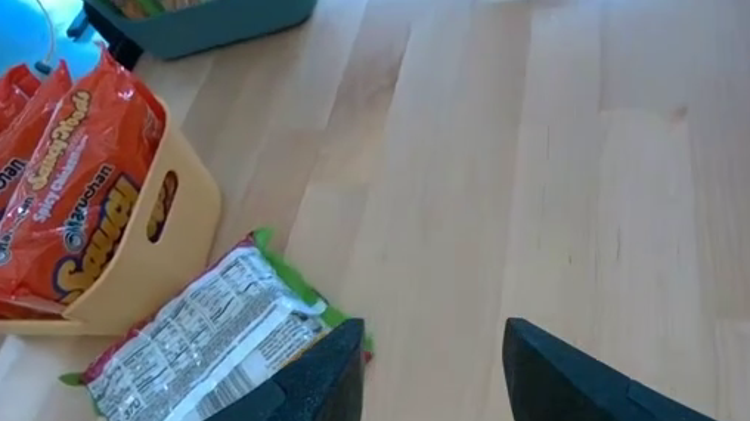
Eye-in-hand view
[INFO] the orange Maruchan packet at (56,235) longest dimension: 0.13 metres.
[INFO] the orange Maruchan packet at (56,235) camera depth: 0.22 metres.
